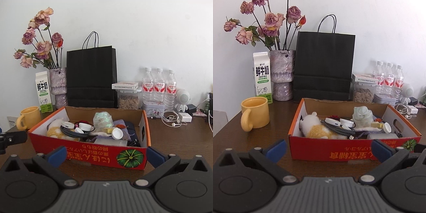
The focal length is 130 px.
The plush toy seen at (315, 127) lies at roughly 31.7 cm from the camera.
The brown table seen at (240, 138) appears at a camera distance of 34.1 cm.
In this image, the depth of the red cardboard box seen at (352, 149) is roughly 27.0 cm.
